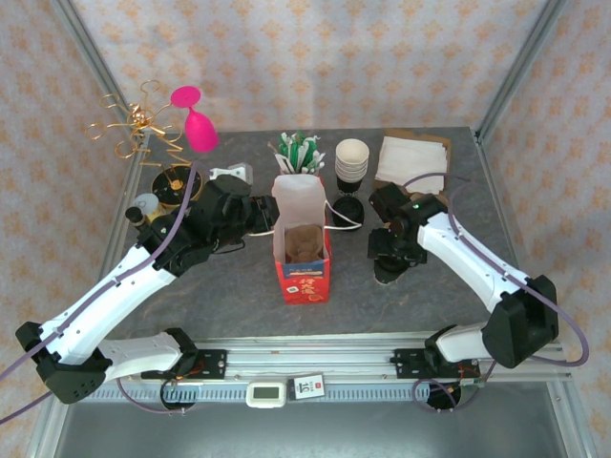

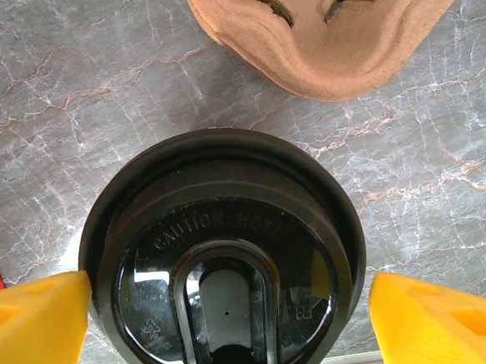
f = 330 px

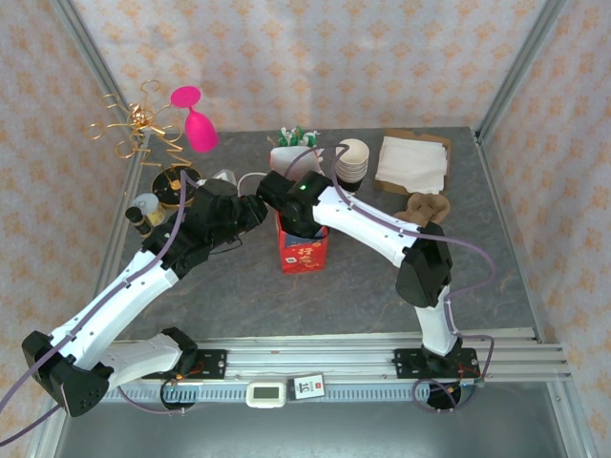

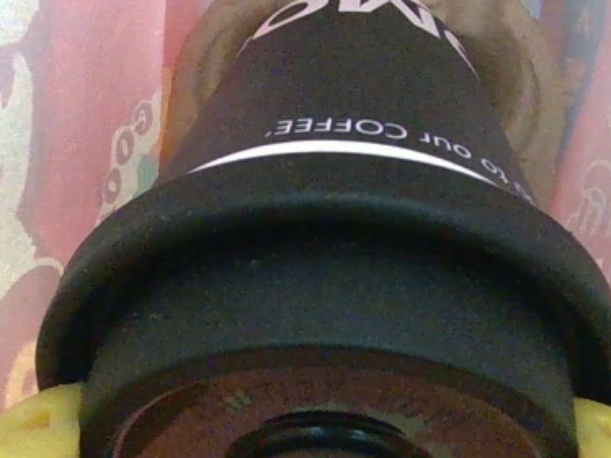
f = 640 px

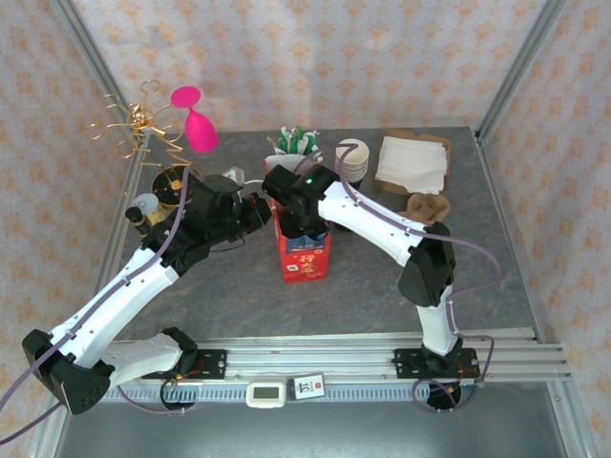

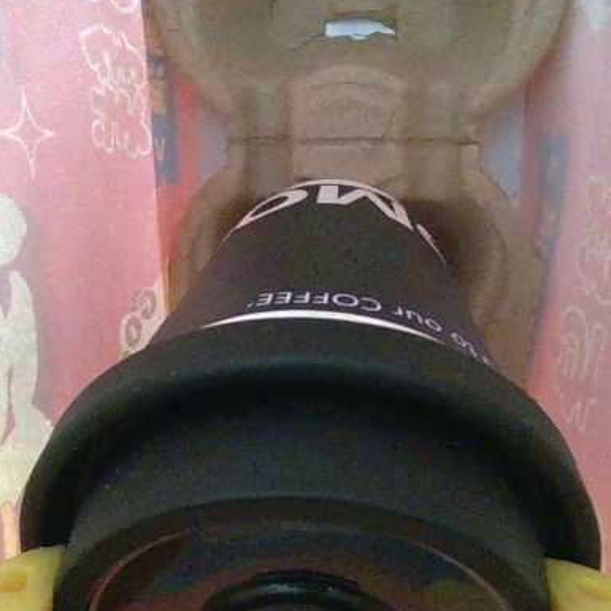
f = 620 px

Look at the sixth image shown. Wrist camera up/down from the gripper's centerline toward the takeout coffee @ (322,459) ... up
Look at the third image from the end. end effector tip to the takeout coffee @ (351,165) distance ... 4 centimetres
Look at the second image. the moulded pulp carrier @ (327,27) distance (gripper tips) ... 14 centimetres
